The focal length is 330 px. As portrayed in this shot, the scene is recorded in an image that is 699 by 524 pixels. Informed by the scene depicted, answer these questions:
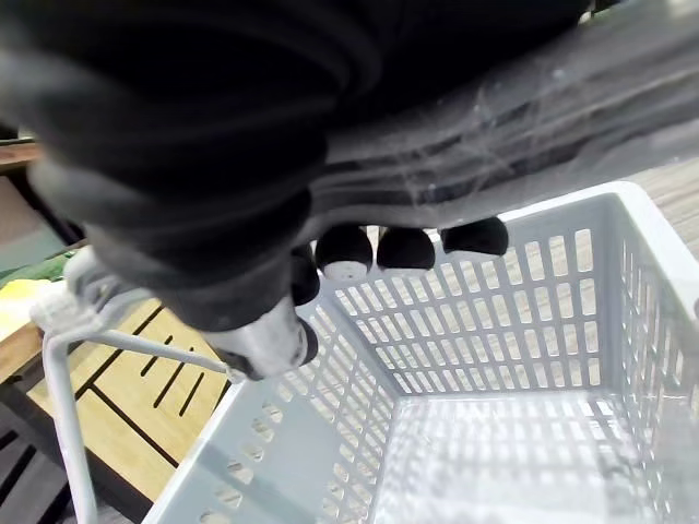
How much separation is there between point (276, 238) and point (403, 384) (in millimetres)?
352

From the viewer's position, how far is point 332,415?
0.985ft

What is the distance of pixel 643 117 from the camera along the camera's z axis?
0.060 metres

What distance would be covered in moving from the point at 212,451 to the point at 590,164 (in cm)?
23.2

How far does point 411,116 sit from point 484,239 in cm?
5.5

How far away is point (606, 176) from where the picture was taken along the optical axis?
0.072 meters

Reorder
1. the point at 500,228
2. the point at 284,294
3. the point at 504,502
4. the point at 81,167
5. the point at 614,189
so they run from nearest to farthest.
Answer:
the point at 81,167, the point at 284,294, the point at 500,228, the point at 614,189, the point at 504,502

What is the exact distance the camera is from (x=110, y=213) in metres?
0.052

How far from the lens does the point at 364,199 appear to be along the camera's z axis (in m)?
0.090

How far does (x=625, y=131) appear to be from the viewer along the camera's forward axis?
0.063 m

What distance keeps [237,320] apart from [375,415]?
0.313 m

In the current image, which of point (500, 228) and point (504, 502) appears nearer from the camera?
point (500, 228)

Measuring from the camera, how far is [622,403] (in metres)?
0.266

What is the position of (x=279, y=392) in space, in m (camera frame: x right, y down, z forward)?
(-0.048, 0.092, 0.258)

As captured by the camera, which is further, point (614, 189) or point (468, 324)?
point (468, 324)

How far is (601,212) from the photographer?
0.675 feet

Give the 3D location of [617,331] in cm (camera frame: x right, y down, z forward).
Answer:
(20.0, 4.1, 23.8)

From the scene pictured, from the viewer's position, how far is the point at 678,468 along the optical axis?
0.148 m

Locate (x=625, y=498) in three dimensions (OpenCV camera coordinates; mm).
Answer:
(222, 175, 252)

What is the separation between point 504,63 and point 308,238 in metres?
0.067

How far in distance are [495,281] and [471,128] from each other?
220 mm

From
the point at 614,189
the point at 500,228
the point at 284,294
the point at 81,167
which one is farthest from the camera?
the point at 614,189
